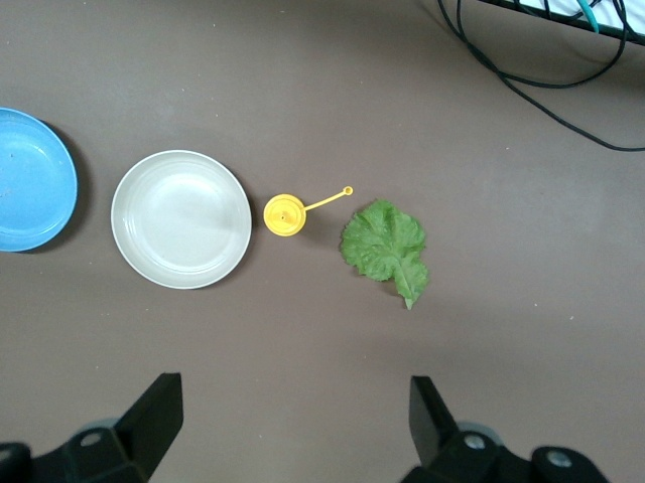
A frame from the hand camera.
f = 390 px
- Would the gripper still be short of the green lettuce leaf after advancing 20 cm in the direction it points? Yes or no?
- Yes.
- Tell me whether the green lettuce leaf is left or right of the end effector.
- Right.
